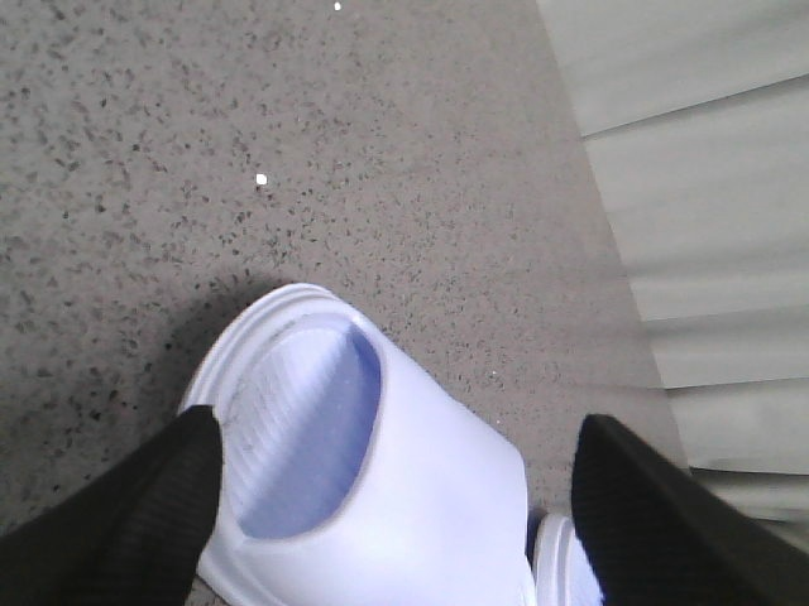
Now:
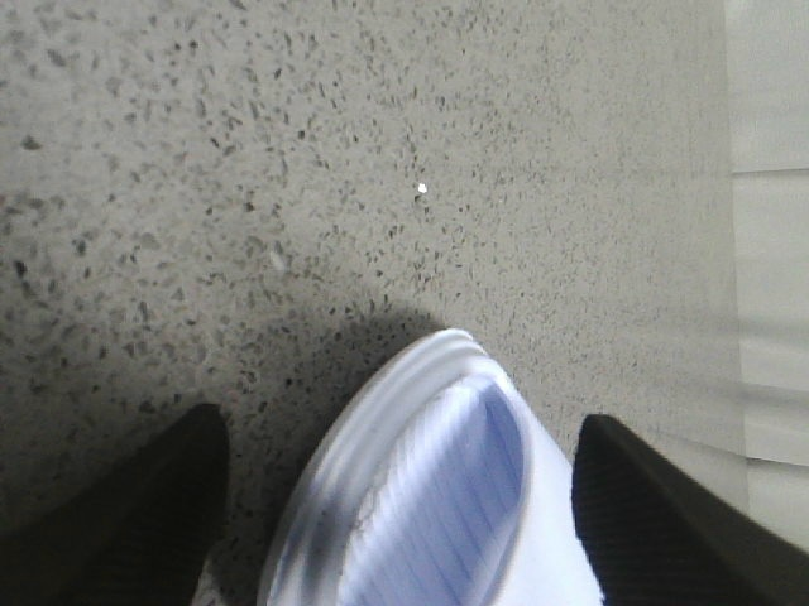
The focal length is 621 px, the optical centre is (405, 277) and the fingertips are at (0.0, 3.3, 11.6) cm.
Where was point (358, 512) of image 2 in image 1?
[228, 413]
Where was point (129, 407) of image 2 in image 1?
[28, 372]
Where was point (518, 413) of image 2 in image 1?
[375, 341]
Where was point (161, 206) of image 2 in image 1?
[23, 215]
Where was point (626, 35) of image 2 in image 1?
[435, 33]
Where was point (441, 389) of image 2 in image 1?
[291, 324]
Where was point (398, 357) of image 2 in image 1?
[250, 303]
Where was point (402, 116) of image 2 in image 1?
[228, 123]
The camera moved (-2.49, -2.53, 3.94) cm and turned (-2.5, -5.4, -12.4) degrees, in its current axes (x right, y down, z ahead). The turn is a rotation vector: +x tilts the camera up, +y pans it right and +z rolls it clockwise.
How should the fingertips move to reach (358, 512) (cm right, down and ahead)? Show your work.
Match in image 1: (228, 413)
Lens distortion: small
Without the rotation = (228, 413) rotated by (2.5, 5.4, 12.4) degrees = (269, 349)
Parallax in y = 349 - 512 = -163 px
Pixels from centre = 349 - 277 = 72 px
Depth = (focal length * move down - pixels from centre * move ahead) / parallax = (621 * (-2.53) - 72 * 3.94) / (-163) = (-1571.13 - 283.68) / (-163) = -1854.81 / (-163) = 11.4 cm
Right of the camera = (x - centre x) * depth / focal length = (358 - 405) * 11.4 / 621 = -0.9 cm
Down from the camera = (y - centre y) * depth / focal length = (512 - 277) * 11.4 / 621 = 4.3 cm
Offset = (right, down, depth) - fingertips = (-0.9, 4.3, 11.4) - (0.0, 3.3, 11.6) = (-0.9, 1.0, -0.2) cm
Is that point where the fingertips would close? yes
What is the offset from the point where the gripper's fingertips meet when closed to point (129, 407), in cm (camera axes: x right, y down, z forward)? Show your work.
Match in image 1: (28, 372)
Lens distortion: small
Without the rotation = (28, 372) rotated by (2.5, 5.4, 12.4) degrees = (97, 268)
Parallax in y = 268 - 407 = -139 px
Pixels from centre = 268 - 277 = -9 px
Depth = (focal length * move down - pixels from centre * move ahead) / parallax = (621 * (-2.53) - (-9) * 3.94) / (-139) = (-1571.13 - (-35.46)) / (-139) = -1535.67 / (-139) = 11.0 cm
Right of the camera = (x - centre x) * depth / focal length = (129 - 405) * 11.0 / 621 = -4.9 cm
Down from the camera = (y - centre y) * depth / focal length = (407 - 277) * 11.0 / 621 = 2.3 cm
Offset = (right, down, depth) - fingertips = (-4.9, 2.3, 11.0) - (0.0, 3.3, 11.6) = (-4.9, -1.0, -0.6) cm
Is that point where the fingertips would close? maybe
